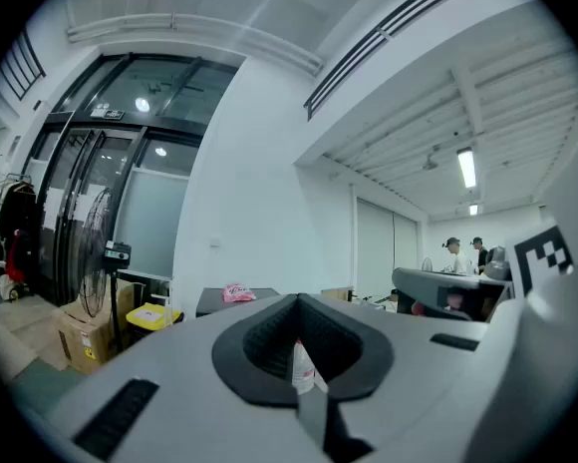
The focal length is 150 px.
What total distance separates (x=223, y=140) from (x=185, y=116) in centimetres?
100.7

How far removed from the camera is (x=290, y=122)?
6.388 ft

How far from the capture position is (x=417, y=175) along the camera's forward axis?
6.769 ft

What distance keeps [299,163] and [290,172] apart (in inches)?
7.81

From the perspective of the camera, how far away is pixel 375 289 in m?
2.75

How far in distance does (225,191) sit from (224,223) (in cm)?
34.6

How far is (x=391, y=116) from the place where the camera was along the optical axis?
1.14 m

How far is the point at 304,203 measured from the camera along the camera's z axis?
192.8 centimetres

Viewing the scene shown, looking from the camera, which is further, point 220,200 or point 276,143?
point 276,143

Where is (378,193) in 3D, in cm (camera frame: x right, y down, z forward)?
(176.0, -75.1, 262.1)

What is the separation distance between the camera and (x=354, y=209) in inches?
91.34

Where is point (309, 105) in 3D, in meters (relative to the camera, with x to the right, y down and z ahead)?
(0.317, -2.094, 2.009)

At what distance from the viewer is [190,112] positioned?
1.67m

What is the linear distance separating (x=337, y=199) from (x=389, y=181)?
131.2 cm

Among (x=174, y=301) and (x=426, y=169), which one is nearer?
(x=174, y=301)

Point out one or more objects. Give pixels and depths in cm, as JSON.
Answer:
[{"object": "pink packet", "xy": [238, 292], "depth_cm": 101.8}]

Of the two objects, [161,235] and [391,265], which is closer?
[161,235]

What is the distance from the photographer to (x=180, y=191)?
5.197ft
